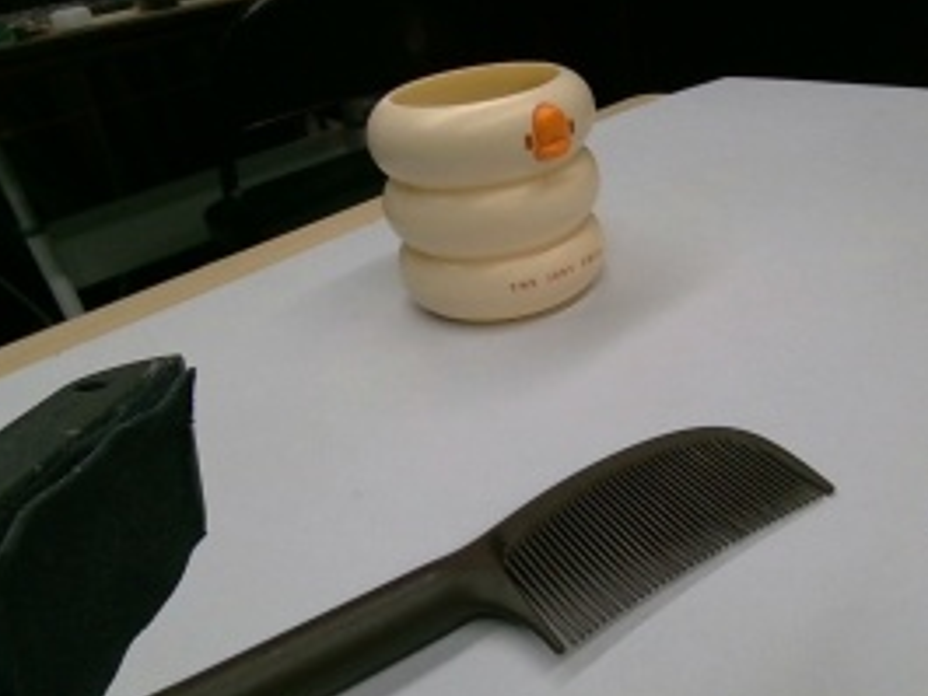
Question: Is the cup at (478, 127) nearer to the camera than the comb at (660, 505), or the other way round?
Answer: comb

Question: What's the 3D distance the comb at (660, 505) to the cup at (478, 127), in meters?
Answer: 0.168

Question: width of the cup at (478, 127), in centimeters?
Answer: 9.6

